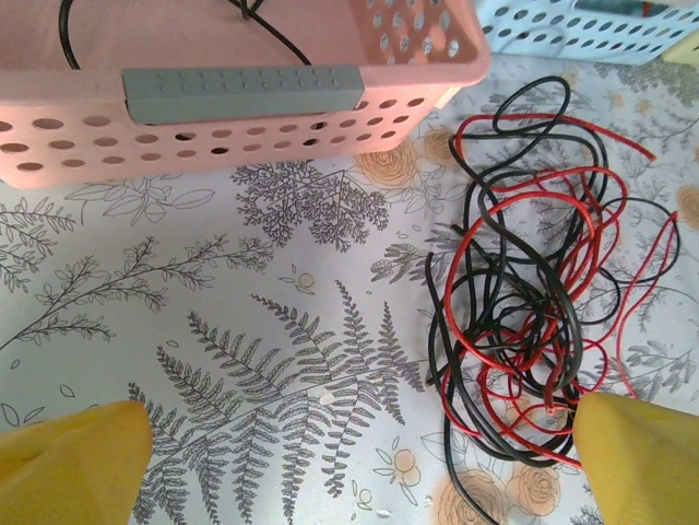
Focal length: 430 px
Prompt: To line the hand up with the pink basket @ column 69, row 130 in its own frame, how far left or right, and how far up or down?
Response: 10.3 cm to the left and 4.9 cm up

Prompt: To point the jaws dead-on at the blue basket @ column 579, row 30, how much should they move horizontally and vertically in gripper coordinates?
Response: 15.1 cm to the right and 8.9 cm up

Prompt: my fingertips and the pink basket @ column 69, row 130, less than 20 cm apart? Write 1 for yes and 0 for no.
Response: 1

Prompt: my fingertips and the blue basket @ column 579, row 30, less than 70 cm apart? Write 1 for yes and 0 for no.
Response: 1

